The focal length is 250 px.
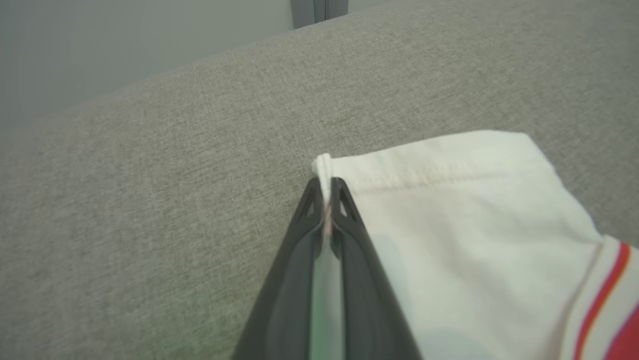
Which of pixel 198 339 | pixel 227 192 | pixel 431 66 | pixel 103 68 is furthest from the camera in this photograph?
pixel 103 68

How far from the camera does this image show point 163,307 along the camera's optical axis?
0.09 metres

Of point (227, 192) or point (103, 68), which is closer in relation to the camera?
point (227, 192)

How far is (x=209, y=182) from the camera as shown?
0.11 metres

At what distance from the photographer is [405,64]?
0.478 ft

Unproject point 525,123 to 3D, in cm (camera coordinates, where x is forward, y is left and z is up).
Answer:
(12.3, -10.7, 2.6)

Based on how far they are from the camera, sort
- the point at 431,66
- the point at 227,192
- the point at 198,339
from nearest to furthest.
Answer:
the point at 198,339, the point at 227,192, the point at 431,66

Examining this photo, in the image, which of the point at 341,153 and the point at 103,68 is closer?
the point at 341,153

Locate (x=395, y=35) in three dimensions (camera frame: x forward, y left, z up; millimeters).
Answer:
(161, -52, 92)

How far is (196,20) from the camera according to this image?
1.181ft

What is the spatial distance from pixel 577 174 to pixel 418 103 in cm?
8.1

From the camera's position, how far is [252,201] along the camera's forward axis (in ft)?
0.35

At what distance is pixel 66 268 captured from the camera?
0.313ft

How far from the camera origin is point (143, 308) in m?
0.09

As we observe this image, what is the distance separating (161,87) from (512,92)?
20.4 cm

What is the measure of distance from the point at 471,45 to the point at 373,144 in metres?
0.10

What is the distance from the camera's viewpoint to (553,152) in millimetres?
114

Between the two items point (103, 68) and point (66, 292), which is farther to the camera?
point (103, 68)

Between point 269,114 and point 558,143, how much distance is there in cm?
14.7

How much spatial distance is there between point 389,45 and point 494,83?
6.6cm

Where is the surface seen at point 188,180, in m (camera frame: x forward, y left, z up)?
(0.112, 0.060, -0.003)

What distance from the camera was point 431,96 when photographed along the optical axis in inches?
5.20

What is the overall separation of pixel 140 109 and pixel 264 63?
0.08 meters
